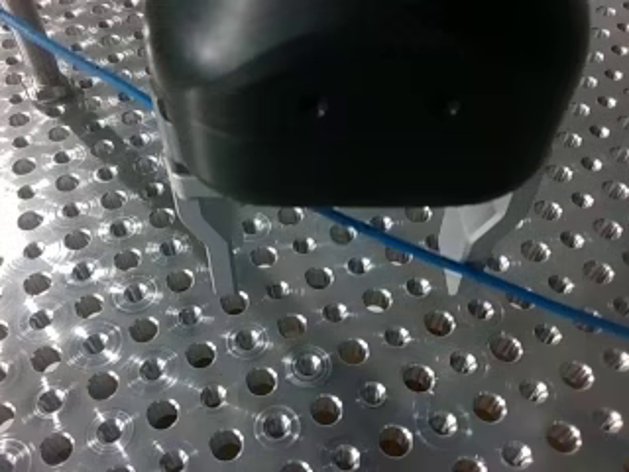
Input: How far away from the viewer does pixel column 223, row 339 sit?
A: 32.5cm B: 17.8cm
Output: B: 17.8cm
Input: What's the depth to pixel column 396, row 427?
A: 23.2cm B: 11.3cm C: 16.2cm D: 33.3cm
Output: C: 16.2cm
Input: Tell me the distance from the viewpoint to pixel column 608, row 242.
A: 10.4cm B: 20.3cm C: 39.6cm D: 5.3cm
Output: B: 20.3cm
